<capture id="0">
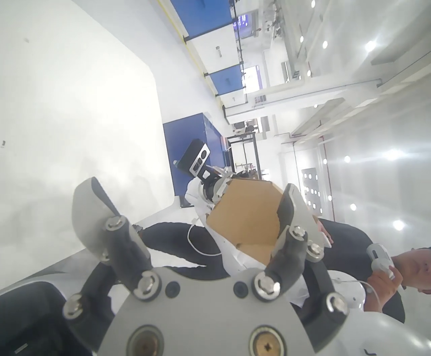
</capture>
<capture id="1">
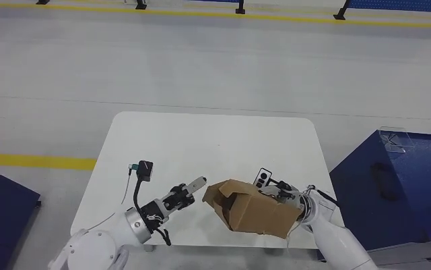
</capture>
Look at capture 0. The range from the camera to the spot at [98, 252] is 0.07 m.
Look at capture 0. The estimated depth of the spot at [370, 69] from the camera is 4.14 m.
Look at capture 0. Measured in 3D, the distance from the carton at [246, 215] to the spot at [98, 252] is 0.14 m.
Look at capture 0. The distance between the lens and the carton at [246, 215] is 0.18 m.
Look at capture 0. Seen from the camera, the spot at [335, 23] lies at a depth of 4.04 m.
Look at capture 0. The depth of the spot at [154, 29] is 2.20 m.
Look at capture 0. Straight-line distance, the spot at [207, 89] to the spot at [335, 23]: 4.05 m.
